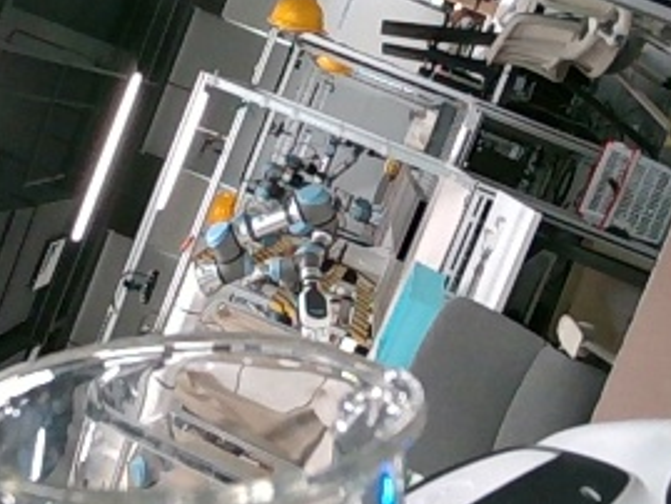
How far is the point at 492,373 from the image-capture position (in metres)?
2.231

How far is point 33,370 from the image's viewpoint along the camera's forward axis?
123 millimetres

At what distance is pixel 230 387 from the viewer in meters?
0.135

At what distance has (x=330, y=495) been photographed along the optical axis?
0.337ft

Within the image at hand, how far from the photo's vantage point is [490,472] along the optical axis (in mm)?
300

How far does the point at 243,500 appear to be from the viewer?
9.9 centimetres

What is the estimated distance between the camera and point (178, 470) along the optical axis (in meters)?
0.129

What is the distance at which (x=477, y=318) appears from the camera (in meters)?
2.276

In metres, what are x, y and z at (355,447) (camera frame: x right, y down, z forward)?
(0.002, 0.023, 0.117)

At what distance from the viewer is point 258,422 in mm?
133
